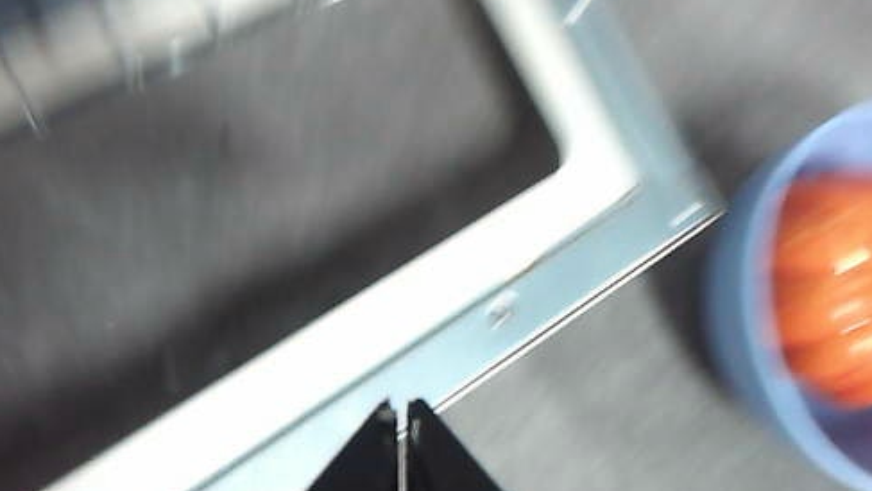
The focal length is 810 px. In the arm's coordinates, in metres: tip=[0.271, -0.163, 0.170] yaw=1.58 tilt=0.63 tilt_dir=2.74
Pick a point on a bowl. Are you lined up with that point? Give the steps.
Bowl: pixel (749, 335)
Where the gripper would land if lowered straight down: (299, 417)
Gap right in the picture ≈ 0.147 m
Gap up in the picture ≈ 0.024 m
Picture right, in the arm's axes = (cos(yaw), sin(yaw)) = (cos(1.58), sin(1.58)) = (-0.009, 1.000)
Picture up, in the arm's axes = (-sin(yaw), cos(yaw)) = (-1.000, -0.009)
Move = gap right × picture right + gap up × picture up = 0.147 × (-0.009, 1.000) + 0.024 × (-1.000, -0.009) = (-0.025, 0.147) m
New position = tip + move = (0.271, -0.163) + (-0.025, 0.147) = (0.246, -0.016) m
Length of the move = √((-0.025)² + 0.147²) = 0.149 m
Lined up (within 0.02 m)? 0.149 ≥ 0.02, so no
